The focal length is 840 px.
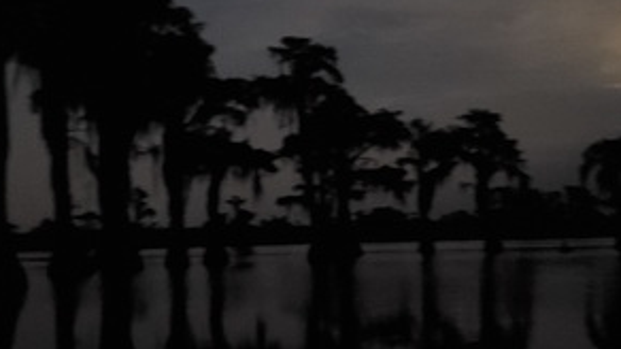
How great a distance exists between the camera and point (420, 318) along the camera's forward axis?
16259 millimetres

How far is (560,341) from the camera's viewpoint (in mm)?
12153

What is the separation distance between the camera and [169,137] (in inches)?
1706

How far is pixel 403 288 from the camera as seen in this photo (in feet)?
82.5

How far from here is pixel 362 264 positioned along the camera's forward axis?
47052 millimetres

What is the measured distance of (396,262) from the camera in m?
47.5

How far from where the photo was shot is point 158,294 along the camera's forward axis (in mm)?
24662

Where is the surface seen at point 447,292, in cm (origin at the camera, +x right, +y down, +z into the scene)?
(382, 329, 2317)

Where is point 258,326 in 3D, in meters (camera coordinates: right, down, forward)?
(-0.97, 2.83, 15.57)

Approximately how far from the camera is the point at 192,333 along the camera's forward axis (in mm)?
14711

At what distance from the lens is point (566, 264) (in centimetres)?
3981
